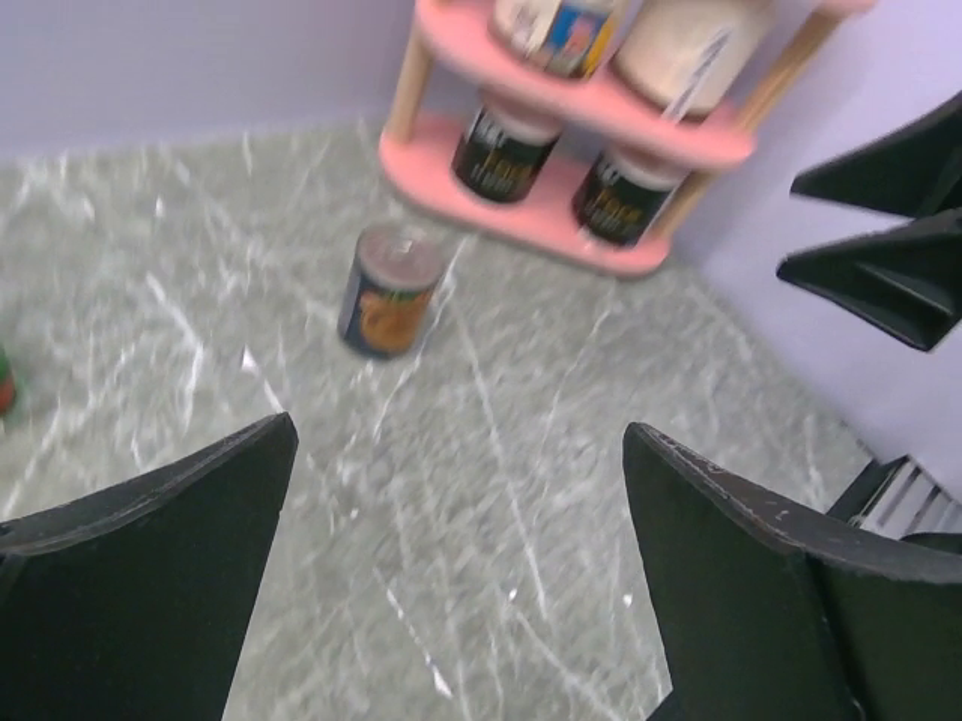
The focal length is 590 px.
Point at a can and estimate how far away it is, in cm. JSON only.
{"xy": [399, 266], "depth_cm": 48.2}
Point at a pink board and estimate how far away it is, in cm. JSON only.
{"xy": [538, 224], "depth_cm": 70.8}
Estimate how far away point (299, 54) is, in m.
0.641
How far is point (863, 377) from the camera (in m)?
0.750
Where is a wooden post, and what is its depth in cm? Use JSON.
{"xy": [819, 26], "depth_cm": 55.5}
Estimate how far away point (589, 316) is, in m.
0.690
